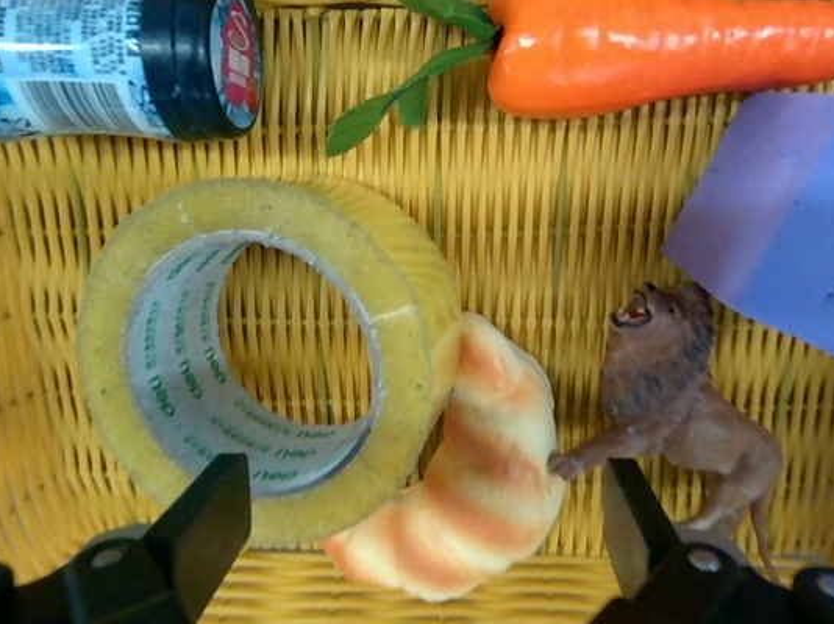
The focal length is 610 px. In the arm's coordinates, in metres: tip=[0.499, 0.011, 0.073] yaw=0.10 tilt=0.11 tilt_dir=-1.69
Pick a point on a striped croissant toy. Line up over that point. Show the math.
Striped croissant toy: pixel (469, 478)
Where the gripper would land: (435, 449)
Offset right in the picture ≈ 0.009 m
Offset up in the picture ≈ -0.031 m
Picture right, in the arm's axes = (cos(yaw), sin(yaw)) = (cos(0.10), sin(0.10)) = (0.995, 0.100)
Picture up, in the arm's axes = (-sin(yaw), cos(yaw)) = (-0.100, 0.995)
Move = offset right × picture right + offset up × picture up = 0.009 × (0.995, 0.100) + (-0.031) × (-0.100, 0.995) = (0.012, -0.030) m
Target = tip + move = (0.499, 0.011) + (0.012, -0.030) = (0.511, -0.019) m
Length of the move = √(0.012² + (-0.030)²) = 0.032 m
Lined up already (within 0.02 m)? 0.032 ≥ 0.02, so no
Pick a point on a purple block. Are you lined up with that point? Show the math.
Purple block: pixel (828, 251)
Where the gripper would land: (435, 449)
Offset right in the picture ≈ 0.105 m
Offset up in the picture ≈ 0.059 m
Picture right, in the arm's axes = (cos(yaw), sin(yaw)) = (cos(0.10), sin(0.10)) = (0.995, 0.100)
Picture up, in the arm's axes = (-sin(yaw), cos(yaw)) = (-0.100, 0.995)
Move = offset right × picture right + offset up × picture up = 0.105 × (0.995, 0.100) + 0.059 × (-0.100, 0.995) = (0.099, 0.069) m
Target = tip + move = (0.499, 0.011) + (0.099, 0.069) = (0.598, 0.080) m
Length of the move = √(0.099² + 0.069²) = 0.121 m
Lined up (within 0.02 m)? 0.121 ≥ 0.02, so no
